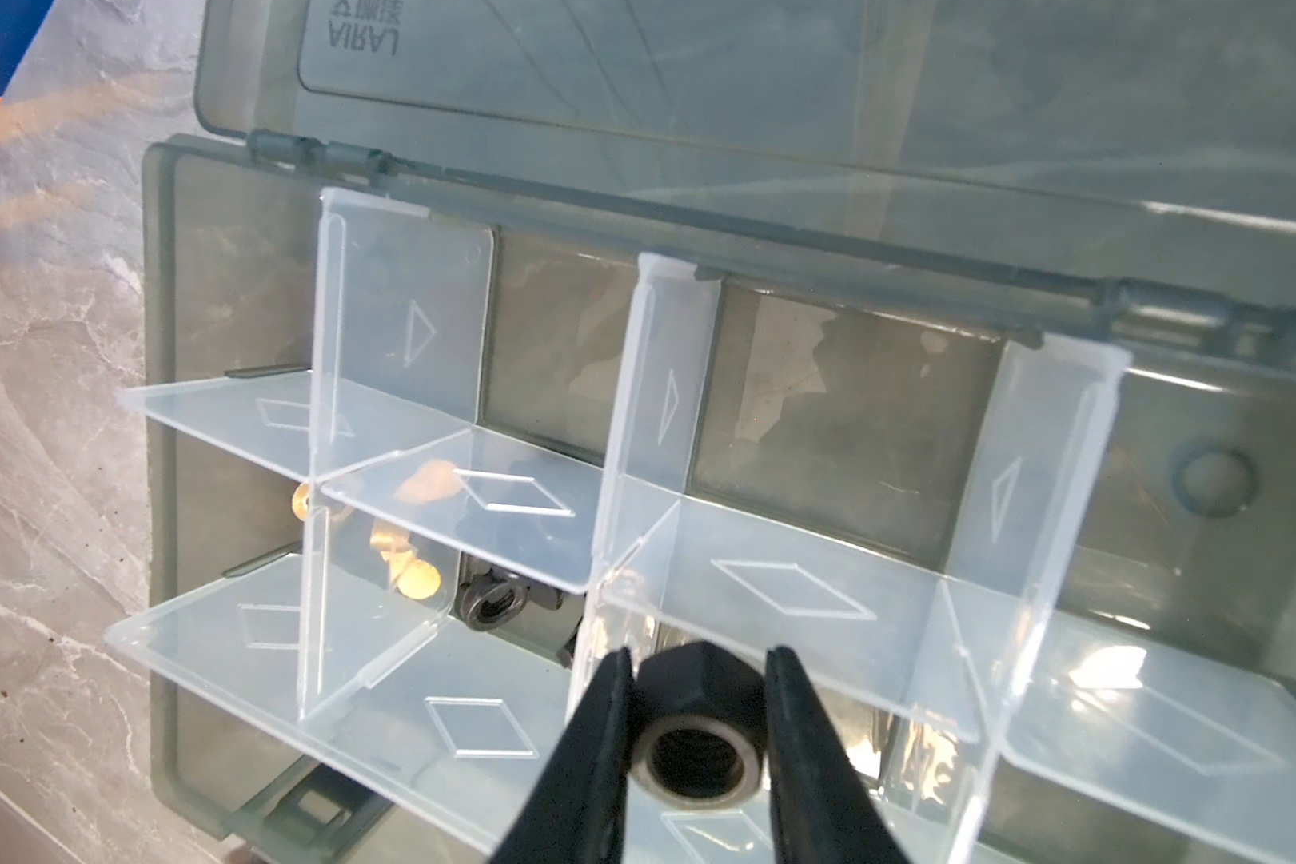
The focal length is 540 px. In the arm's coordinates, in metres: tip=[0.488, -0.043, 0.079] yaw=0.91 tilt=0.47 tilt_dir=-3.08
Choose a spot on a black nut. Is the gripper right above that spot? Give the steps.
Black nut: pixel (696, 752)
Spot straight below the gripper: (693, 678)
Gap right in the picture ≈ 0.002 m
Gap up in the picture ≈ -0.009 m
Picture right, in the arm's axes = (cos(yaw), sin(yaw)) = (cos(0.91), sin(0.91)) = (0.614, 0.790)
Picture up, in the arm's axes = (-sin(yaw), cos(yaw)) = (-0.790, 0.614)
Move = gap right * picture right + gap up * picture up = 0.002 * (0.614, 0.790) + (-0.009) * (-0.790, 0.614) = (0.008, -0.004) m
New position = tip + move = (0.488, -0.043) + (0.008, -0.004) = (0.496, -0.047) m
Distance to move = sqrt(0.008^2 + (-0.004)^2) = 0.009 m
Lined up (within 0.02 m)? 0.009 < 0.02, so yes
